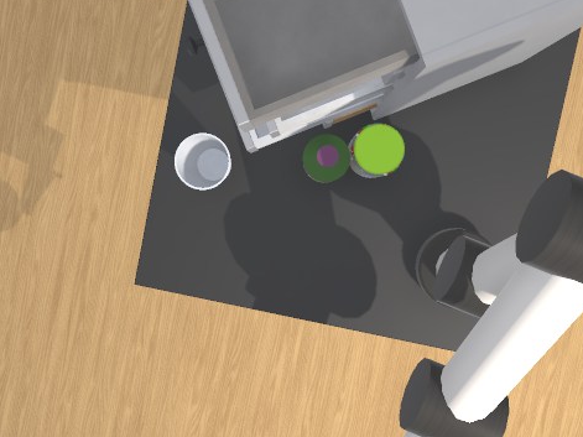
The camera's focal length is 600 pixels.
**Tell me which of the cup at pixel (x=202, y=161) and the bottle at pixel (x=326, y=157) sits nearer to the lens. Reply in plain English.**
Of the cup at pixel (x=202, y=161) and the bottle at pixel (x=326, y=157), nearest the camera position is the bottle.

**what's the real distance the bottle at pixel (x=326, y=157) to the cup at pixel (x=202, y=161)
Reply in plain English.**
The straight-line distance between the bottle at pixel (x=326, y=157) and the cup at pixel (x=202, y=161) is 10.0 in.

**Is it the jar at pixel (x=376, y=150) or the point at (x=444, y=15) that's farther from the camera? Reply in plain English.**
Given the jar at pixel (x=376, y=150) and the point at (x=444, y=15), the farther one from the lens is the jar at pixel (x=376, y=150).

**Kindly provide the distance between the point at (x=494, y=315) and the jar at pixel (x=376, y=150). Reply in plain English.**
The distance separating the point at (x=494, y=315) and the jar at pixel (x=376, y=150) is roughly 12.1 in.

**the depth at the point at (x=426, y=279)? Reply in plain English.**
From the lens, the point at (x=426, y=279) is about 37.6 in away.

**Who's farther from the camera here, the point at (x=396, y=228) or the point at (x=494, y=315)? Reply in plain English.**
As for the point at (x=396, y=228) and the point at (x=494, y=315), the farther away is the point at (x=396, y=228).

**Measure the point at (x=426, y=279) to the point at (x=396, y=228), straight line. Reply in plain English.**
Going straight from the point at (x=426, y=279) to the point at (x=396, y=228) covers 3.8 in.

